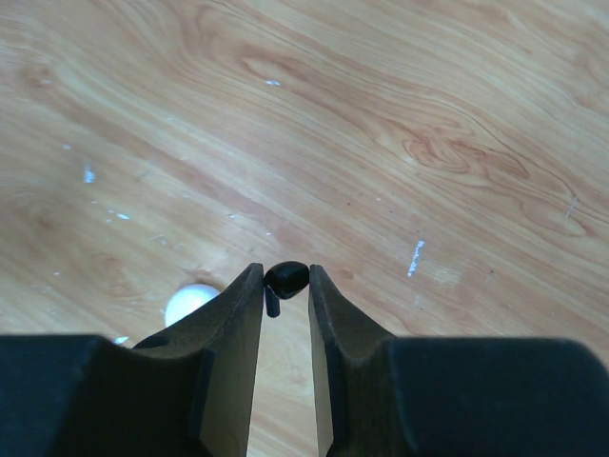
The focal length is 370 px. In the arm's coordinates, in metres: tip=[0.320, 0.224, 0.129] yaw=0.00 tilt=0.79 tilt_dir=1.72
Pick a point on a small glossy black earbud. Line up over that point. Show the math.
Small glossy black earbud: pixel (286, 278)
Spot straight below the gripper: (285, 274)
Offset right in the picture ≈ 0.001 m
Offset up in the picture ≈ 0.000 m
Picture right, in the arm's axes = (cos(yaw), sin(yaw)) = (cos(0.00), sin(0.00)) = (1.000, 0.000)
Picture up, in the arm's axes = (-sin(yaw), cos(yaw)) = (0.000, 1.000)
Move = offset right × picture right + offset up × picture up = 0.001 × (1.000, 0.000) + 0.000 × (0.000, 1.000) = (0.001, 0.000) m
Target = tip + move = (0.320, 0.224) + (0.001, 0.000) = (0.321, 0.224) m
Length of the move = √(0.001² + 0.000²) = 0.001 m
Lined up before the move (within 0.02 m)? 0.001 < 0.02, so yes
